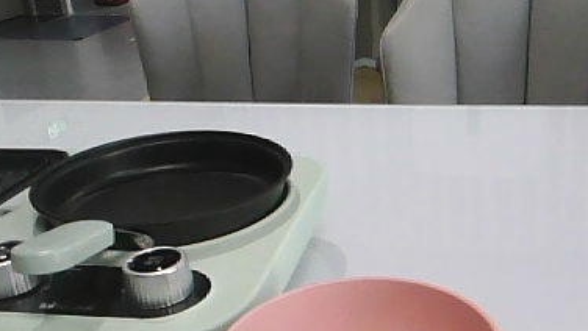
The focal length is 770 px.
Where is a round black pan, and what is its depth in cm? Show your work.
Pixel: (190, 186)
Endpoints: (32, 188), (286, 188)
Size in pixels = 286 − 32 = 254 px
Real size ≈ 16.3 cm
Depth = focal length × real size / size in pixels = 770 × 16.3 / 254 = 49.4 cm
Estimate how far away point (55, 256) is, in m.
0.362
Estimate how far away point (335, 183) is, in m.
0.692
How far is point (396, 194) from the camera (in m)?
0.667
